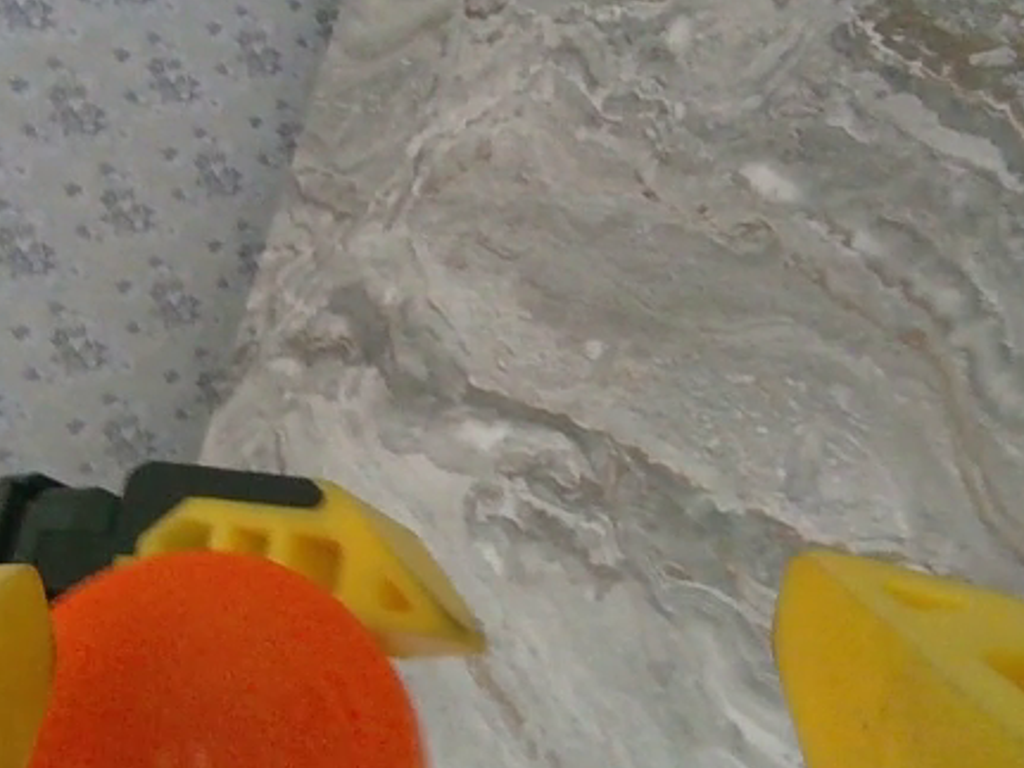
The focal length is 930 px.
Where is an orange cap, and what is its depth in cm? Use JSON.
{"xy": [222, 693], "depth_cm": 9.6}
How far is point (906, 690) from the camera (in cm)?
7.2
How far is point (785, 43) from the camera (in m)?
0.434
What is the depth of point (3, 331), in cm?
69.4
